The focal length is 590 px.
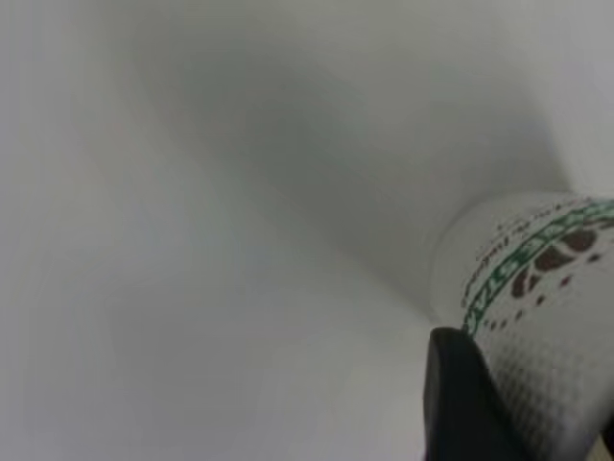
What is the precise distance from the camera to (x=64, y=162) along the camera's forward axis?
0.633 ft

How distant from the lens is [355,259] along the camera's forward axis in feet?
0.687

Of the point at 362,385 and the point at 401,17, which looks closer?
the point at 401,17

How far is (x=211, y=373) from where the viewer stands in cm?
21.4

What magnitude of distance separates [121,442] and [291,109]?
0.441 ft

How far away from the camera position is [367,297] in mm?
213

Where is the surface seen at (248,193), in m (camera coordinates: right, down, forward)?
(-0.022, -0.015, 0.201)

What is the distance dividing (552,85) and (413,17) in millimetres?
54

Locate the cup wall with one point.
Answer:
(546,288)

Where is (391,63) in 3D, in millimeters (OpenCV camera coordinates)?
(26, -58, 196)

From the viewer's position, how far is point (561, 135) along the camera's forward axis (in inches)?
8.14

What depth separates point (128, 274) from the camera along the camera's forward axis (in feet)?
0.665

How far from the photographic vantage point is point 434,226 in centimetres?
20.9

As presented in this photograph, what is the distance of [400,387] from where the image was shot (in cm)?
22.2

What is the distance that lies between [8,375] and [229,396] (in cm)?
7.7

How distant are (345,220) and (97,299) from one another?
3.54 inches
